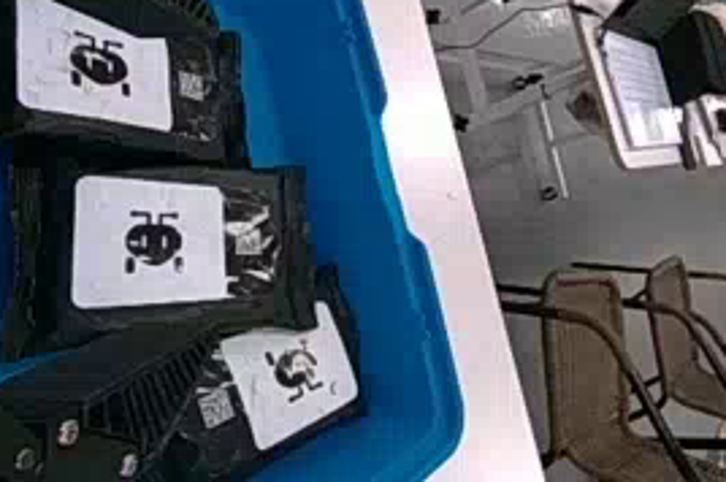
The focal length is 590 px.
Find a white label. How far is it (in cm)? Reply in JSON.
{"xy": [93, 74], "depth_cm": 25.7}
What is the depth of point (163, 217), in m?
0.270
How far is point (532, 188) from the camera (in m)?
2.292
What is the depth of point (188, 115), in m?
0.294
